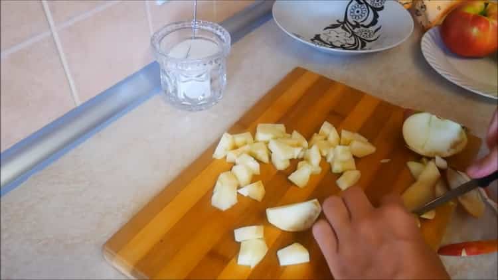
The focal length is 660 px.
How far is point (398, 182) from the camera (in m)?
0.684
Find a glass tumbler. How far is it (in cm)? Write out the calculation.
Pixel: (192, 63)
Opposite edges: (188, 21), (196, 110)
Size in the image = √((196 - 188)² + (110 - 21)²) = 89 px
Physical size ≈ 10.2 cm
Distance = focal length · physical size / size in the image = 660 · 10.2 / 89 = 75.6 cm
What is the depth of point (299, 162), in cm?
69.3
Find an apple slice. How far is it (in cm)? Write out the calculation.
Pixel: (294, 215)
Opposite edges: (268, 219), (321, 211)
Size in the image = √((321 - 268)² + (219 - 211)²) = 54 px
Physical size ≈ 5.1 cm
Distance = focal length · physical size / size in the image = 660 · 5.1 / 54 = 62.3 cm
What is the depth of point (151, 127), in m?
0.740
